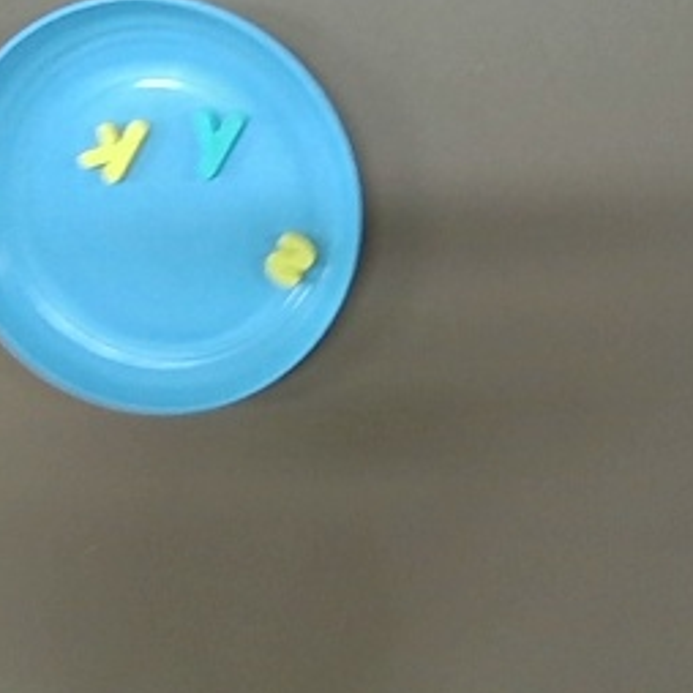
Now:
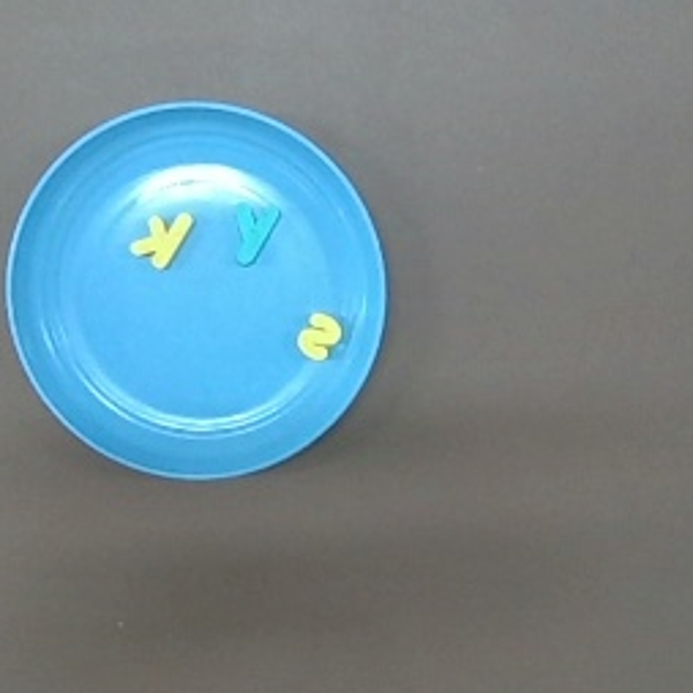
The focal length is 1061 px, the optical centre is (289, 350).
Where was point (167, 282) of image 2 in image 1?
[121, 198]
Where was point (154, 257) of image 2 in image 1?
[105, 170]
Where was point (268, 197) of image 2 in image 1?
[232, 101]
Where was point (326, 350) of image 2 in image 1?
[297, 275]
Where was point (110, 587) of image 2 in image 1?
[75, 516]
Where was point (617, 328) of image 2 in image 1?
[635, 256]
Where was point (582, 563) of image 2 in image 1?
[582, 512]
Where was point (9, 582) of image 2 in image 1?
out of view
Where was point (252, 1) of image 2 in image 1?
out of view
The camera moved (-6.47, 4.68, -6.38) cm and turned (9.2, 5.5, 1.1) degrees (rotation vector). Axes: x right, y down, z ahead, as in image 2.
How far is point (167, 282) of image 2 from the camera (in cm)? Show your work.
Match in image 1: (121, 198)
Lens distortion: small
Corrected for the turn = (121, 198) rotated by (-9.2, -5.5, -1.1) degrees = (15, 372)
Shift in x = 15 - 167 = -152 px
Pixels from centre = 15 - 289 = -274 px
Depth = (focal length * move right - pixels from centre * move ahead) / shift = (1061 * (-6.47) - (-274) * (-6.38)) / (-152) = (-6864.67 - 1748.12) / (-152) = -8612.79 / (-152) = 56.7 cm
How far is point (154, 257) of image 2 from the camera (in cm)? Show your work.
Match in image 1: (105, 170)
Lens distortion: small
Corrected for the turn = (105, 170) rotated by (-9.2, -5.5, -1.1) degrees = (-1, 345)
Shift in x = -1 - 154 = -155 px
Pixels from centre = -1 - 289 = -290 px
Depth = (focal length * move right - pixels from centre * move ahead) / shift = (1061 * (-6.47) - (-290) * (-6.38)) / (-155) = (-6864.67 - 1850.2) / (-155) = -8714.87 / (-155) = 56.2 cm
